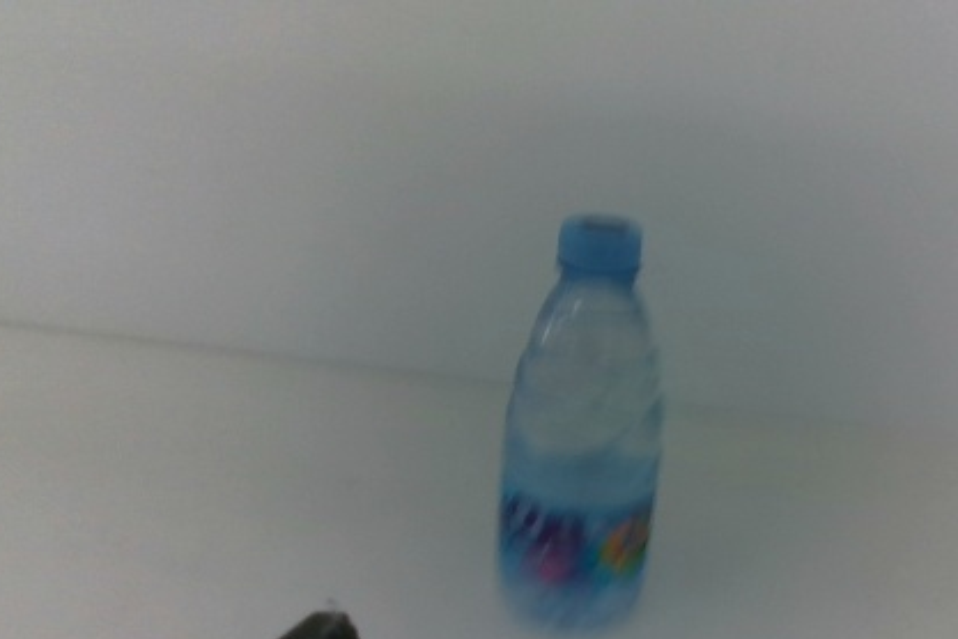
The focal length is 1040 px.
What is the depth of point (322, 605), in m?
0.441
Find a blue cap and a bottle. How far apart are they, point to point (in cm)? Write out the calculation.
Blue cap: pixel (596, 240), depth ≈ 38.2 cm
Bottle: pixel (580, 447), depth ≈ 40.3 cm
Offset across the image ≈ 7.7 cm
Depth offset = 40.3 − 38.2 = 2.1 cm
Straight-line distance = √(offset across the image² + depth offset²) = √(7.7² + 2.1²) = 8.0 cm
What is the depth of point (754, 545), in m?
0.529
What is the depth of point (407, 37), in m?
0.591
